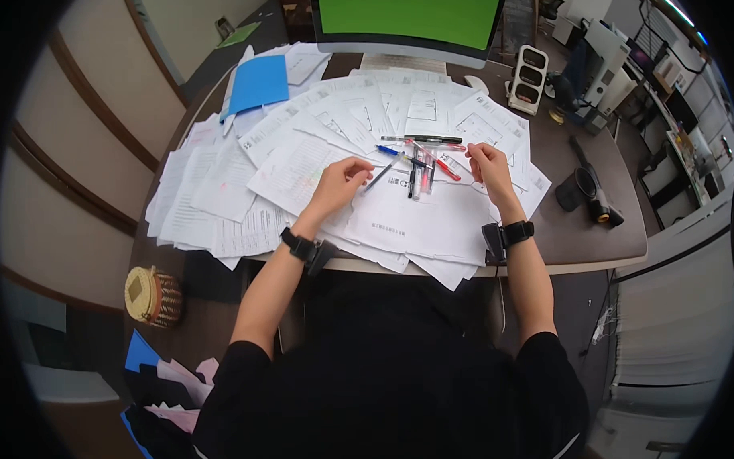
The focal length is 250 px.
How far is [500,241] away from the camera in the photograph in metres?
0.403

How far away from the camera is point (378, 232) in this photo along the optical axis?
18.95 inches

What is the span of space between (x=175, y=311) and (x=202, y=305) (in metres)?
0.086

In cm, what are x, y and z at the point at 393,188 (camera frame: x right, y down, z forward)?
(5.5, -8.8, 51.7)

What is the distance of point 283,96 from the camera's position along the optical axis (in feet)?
2.006

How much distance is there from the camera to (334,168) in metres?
0.424

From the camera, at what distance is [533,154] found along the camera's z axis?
21.35 inches

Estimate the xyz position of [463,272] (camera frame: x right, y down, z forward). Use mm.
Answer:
(190, 84, 456)

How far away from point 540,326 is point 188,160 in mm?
898

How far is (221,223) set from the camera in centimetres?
48.5

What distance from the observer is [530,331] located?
31.3cm

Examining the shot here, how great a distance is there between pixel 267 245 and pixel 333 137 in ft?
0.964

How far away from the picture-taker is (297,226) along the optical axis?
0.397m

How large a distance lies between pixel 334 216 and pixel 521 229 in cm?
35.7

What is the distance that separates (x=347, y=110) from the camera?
0.593 m

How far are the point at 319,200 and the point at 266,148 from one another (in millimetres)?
253

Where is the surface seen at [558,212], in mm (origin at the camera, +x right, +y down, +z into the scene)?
(495, -43, 496)

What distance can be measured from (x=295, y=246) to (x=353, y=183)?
0.503 feet
